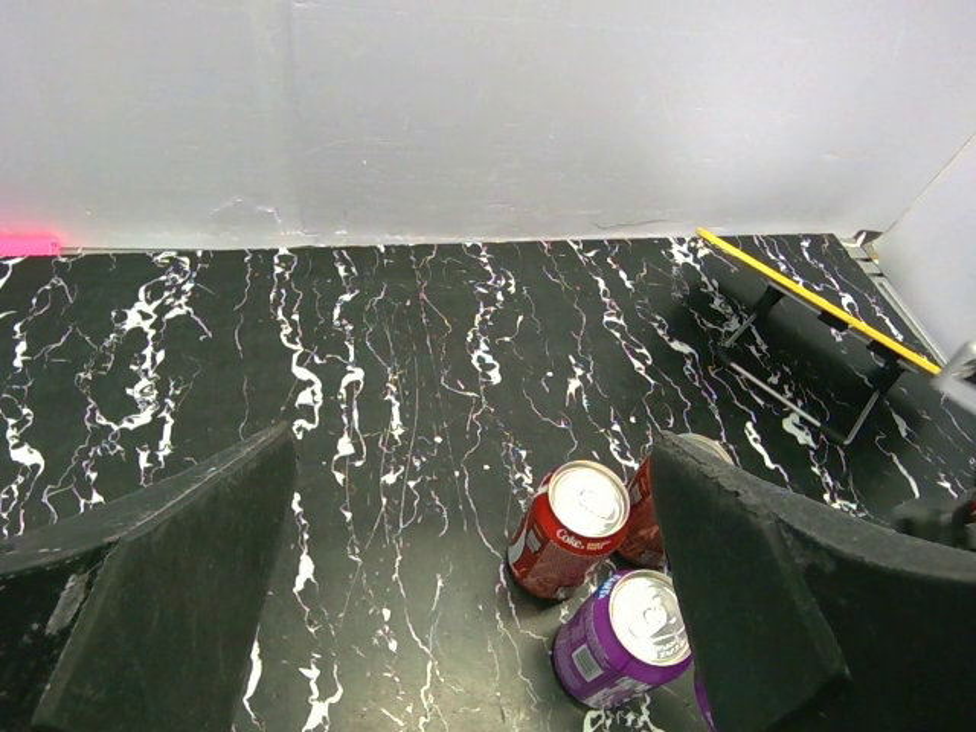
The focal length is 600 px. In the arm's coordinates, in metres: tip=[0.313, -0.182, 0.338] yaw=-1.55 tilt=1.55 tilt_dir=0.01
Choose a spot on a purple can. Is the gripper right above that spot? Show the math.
Purple can: pixel (621, 647)
Spot straight below the gripper: (393, 699)
Offset right in the picture ≈ 0.118 m
Offset up in the picture ≈ 0.010 m
Picture right, in the arm's axes = (cos(yaw), sin(yaw)) = (cos(-1.55), sin(-1.55)) = (0.021, -1.000)
Picture up, in the arm's axes = (-sin(yaw), cos(yaw)) = (1.000, 0.021)
Move = offset right × picture right + offset up × picture up = 0.118 × (0.021, -1.000) + 0.010 × (1.000, 0.021) = (0.012, -0.118) m
New position = tip + move = (0.313, -0.182) + (0.012, -0.118) = (0.325, -0.300) m
Length of the move = √(0.012² + (-0.118)²) = 0.119 m
Lined up (within 0.02 m)? 0.119 ≥ 0.02, so no
